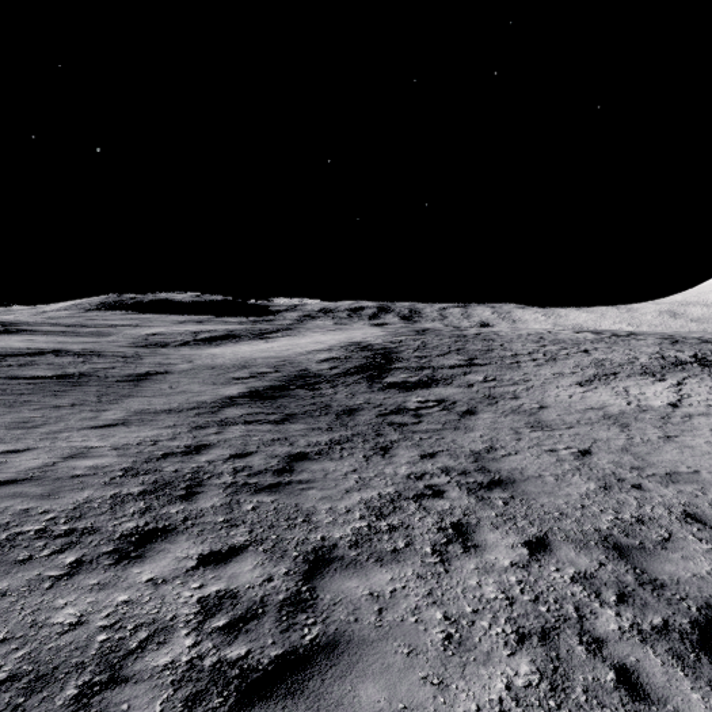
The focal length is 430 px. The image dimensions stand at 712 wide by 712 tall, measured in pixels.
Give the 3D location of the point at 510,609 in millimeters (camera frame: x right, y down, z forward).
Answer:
(1571, 2566, 4579)

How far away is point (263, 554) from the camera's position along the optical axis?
5349mm

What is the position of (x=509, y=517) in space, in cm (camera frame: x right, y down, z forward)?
(238, 250, 691)

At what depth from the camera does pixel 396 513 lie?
684 cm

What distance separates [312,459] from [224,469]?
74.8 inches

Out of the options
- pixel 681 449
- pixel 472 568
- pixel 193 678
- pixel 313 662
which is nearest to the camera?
pixel 193 678

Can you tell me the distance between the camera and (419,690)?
3496 mm

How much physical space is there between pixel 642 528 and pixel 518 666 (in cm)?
430

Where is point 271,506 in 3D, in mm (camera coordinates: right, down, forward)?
(-1273, 2272, 6762)

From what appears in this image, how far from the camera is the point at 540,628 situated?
170 inches

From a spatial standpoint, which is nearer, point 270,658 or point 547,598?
point 270,658

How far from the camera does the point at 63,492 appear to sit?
6.64 meters

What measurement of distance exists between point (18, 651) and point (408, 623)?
3.23 meters

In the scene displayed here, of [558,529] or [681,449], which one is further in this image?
[681,449]

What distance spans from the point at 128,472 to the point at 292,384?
1080 cm

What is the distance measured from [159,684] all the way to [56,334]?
4313 centimetres

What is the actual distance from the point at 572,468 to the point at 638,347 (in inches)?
1090

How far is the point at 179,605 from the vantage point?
4.28 meters

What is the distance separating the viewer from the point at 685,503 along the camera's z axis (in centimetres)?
782

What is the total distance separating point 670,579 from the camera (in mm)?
5395

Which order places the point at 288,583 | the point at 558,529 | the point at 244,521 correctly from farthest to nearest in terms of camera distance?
the point at 558,529, the point at 244,521, the point at 288,583

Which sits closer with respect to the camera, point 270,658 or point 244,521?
point 270,658

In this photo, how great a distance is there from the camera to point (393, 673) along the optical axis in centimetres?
365
